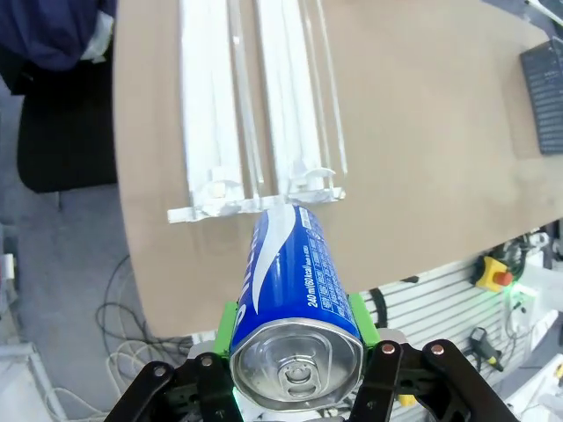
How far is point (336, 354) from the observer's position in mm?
106

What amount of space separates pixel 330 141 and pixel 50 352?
1526 millimetres

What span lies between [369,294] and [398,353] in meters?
0.582

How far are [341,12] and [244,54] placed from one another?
19.6 centimetres

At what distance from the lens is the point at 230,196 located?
0.418m

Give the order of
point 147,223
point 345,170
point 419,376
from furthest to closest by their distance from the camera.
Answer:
1. point 345,170
2. point 147,223
3. point 419,376

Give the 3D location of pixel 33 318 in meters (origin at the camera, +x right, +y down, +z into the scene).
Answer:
(-1.172, 0.421, 1.092)

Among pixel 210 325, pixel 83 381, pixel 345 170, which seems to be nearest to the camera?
pixel 210 325

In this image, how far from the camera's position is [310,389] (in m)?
0.109

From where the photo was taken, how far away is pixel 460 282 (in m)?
0.729

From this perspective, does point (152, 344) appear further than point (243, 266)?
Yes

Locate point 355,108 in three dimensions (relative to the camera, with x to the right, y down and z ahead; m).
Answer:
(0.106, -0.186, 0.465)

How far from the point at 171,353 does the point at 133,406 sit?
138.9 cm

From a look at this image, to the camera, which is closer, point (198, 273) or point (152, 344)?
point (198, 273)

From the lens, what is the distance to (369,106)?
472 millimetres

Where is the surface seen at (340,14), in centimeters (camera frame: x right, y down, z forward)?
(8.9, -35.9, 44.8)

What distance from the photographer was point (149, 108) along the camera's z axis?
0.382 metres

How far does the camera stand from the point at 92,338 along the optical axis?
118.0cm

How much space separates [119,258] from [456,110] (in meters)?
1.288

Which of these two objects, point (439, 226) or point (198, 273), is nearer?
point (198, 273)

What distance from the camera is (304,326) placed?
0.334 feet

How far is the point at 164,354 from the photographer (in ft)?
4.177

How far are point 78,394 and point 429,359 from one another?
1685 mm
